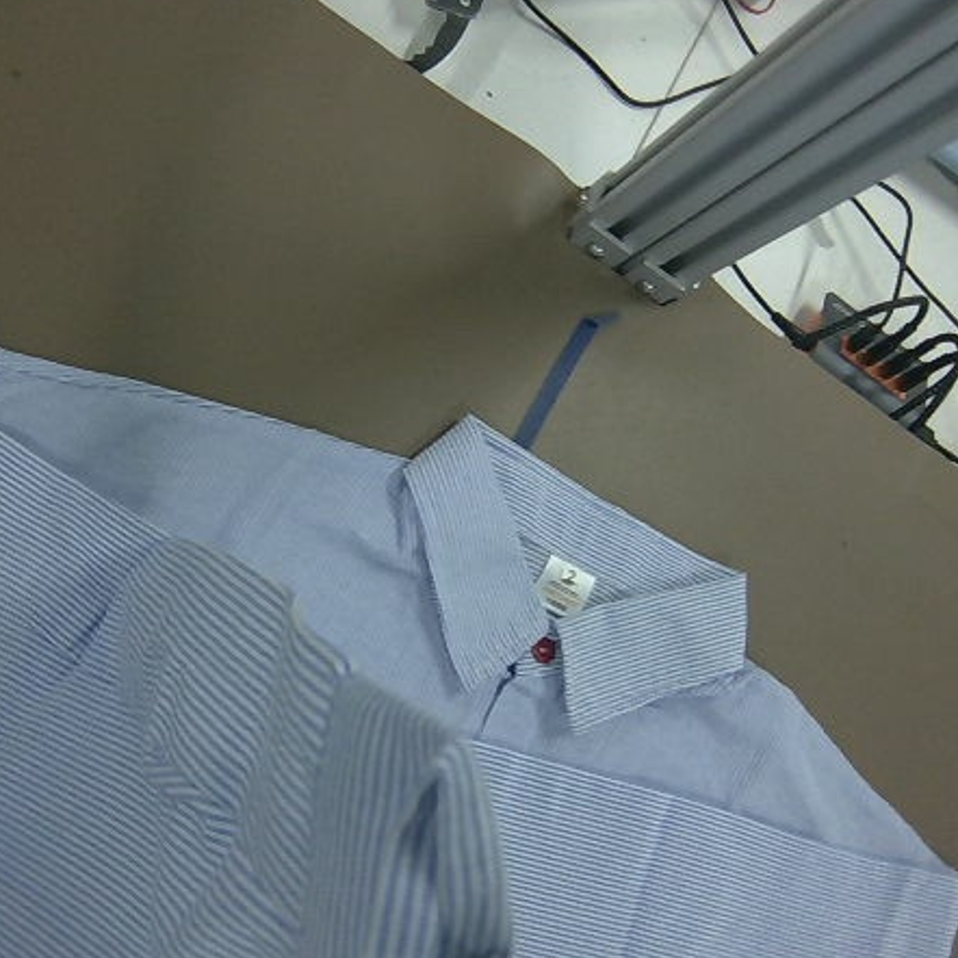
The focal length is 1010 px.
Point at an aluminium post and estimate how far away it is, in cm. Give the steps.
Location: (809, 120)
Edges: (798, 25), (884, 178)
Size in the image = sqrt((884 - 798)**2 + (178 - 25)**2) = 176 px
Physical size ~ 6.6 cm
Distance from the camera = focal length * physical size / size in the image = 1010 * 6.6 / 176 = 37.9 cm
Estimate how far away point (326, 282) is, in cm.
46.0
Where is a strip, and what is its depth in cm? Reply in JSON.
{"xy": [560, 380], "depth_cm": 49.4}
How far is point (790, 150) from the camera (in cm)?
38.9
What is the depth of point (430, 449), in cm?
46.0
